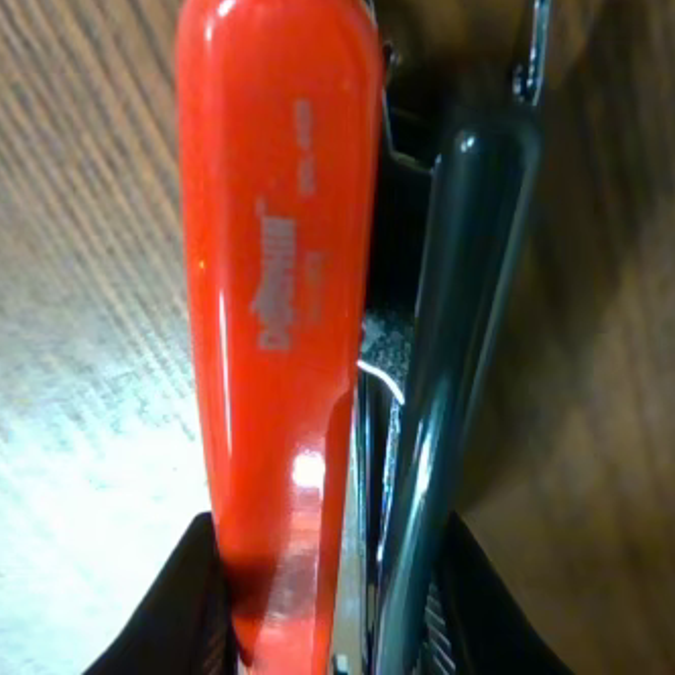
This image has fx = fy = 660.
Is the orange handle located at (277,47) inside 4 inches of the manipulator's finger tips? Yep
